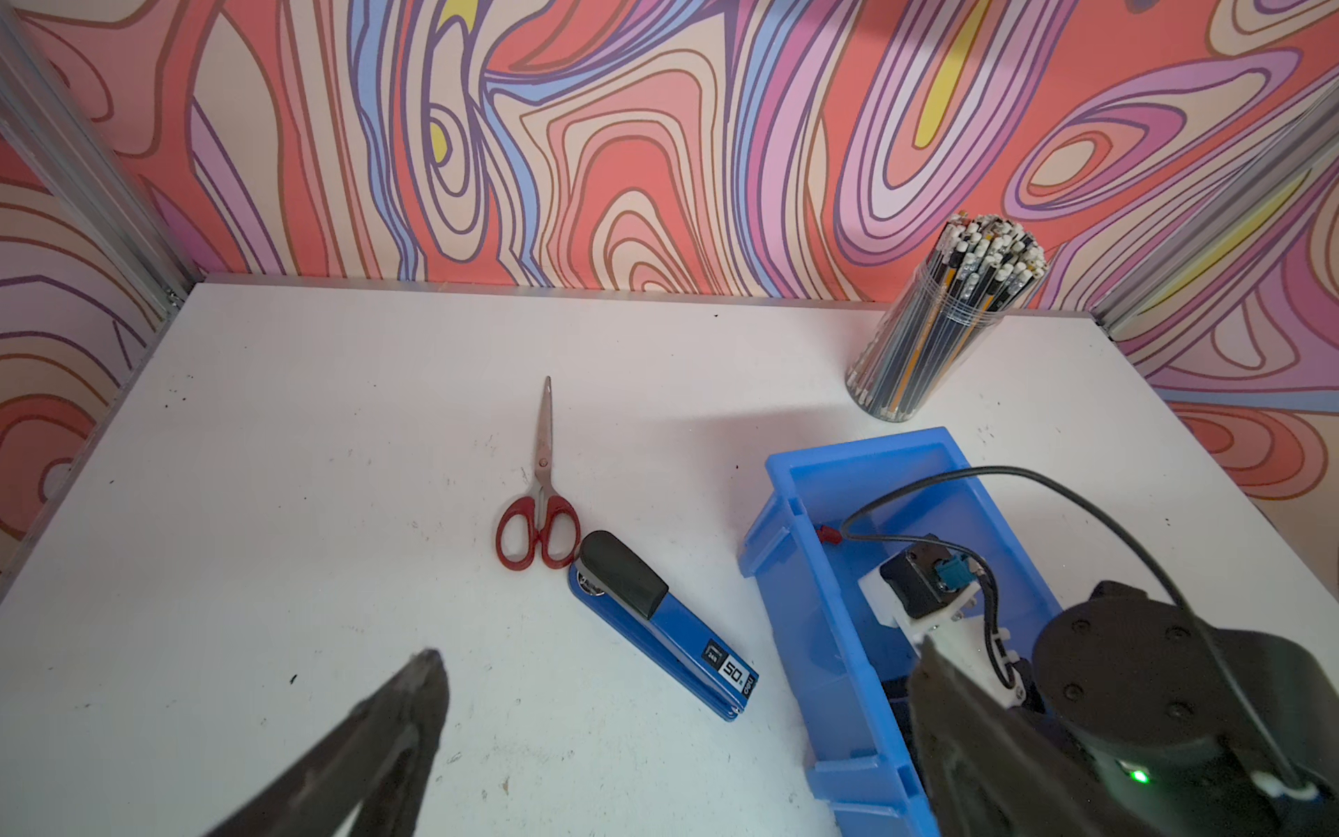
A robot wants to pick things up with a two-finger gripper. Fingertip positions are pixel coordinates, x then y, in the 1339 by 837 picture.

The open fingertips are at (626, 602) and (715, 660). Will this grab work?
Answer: No

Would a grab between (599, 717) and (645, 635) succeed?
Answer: No

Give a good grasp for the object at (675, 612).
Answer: [[628, 661], [680, 573]]

